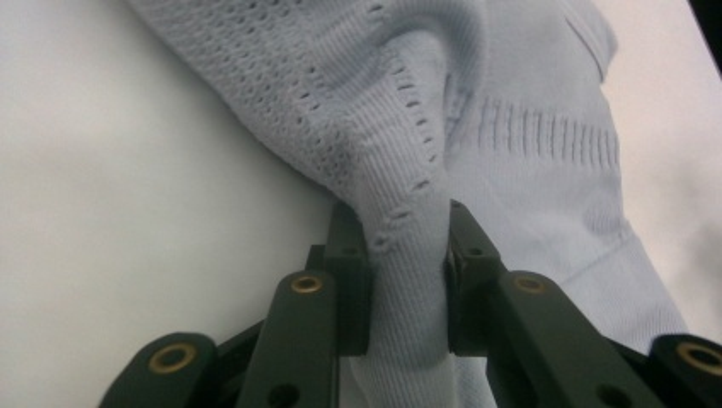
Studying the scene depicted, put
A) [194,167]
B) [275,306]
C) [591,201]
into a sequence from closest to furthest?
1. [275,306]
2. [194,167]
3. [591,201]

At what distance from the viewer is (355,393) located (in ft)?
0.312

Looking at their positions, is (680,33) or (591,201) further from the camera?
(680,33)

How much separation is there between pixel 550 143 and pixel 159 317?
0.167 m

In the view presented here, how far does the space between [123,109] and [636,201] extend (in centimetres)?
27.3

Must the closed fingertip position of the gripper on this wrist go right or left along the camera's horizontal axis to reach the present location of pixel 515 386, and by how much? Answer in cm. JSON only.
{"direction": "right", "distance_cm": 1.7}

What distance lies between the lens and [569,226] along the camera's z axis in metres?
0.174

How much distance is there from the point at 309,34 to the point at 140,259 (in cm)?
7.2

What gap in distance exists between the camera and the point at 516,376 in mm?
64

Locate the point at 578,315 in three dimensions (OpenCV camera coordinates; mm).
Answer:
(37, 19, 63)

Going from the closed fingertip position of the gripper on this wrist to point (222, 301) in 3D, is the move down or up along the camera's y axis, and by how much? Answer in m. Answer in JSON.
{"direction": "down", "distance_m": 0.020}

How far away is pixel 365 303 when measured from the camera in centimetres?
8.0

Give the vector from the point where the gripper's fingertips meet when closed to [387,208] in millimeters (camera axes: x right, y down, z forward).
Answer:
(-4, -7, -33)

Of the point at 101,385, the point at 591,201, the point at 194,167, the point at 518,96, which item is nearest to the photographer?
the point at 101,385

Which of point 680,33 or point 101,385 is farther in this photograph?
point 680,33

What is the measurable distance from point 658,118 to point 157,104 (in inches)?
13.02

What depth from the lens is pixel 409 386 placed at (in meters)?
0.081

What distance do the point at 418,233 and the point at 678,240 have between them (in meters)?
0.264

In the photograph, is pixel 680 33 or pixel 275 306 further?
pixel 680 33

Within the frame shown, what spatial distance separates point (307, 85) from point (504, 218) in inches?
4.15

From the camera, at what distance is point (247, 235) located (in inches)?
4.38

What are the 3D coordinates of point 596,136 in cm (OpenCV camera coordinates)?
(11.7, -3.3, 18.2)

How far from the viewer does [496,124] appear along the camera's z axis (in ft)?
0.502

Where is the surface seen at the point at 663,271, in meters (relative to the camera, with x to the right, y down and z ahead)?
(0.190, 0.042, 0.230)

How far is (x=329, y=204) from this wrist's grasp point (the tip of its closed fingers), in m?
0.023

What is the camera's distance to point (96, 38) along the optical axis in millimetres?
103

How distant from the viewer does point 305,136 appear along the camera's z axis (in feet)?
0.291
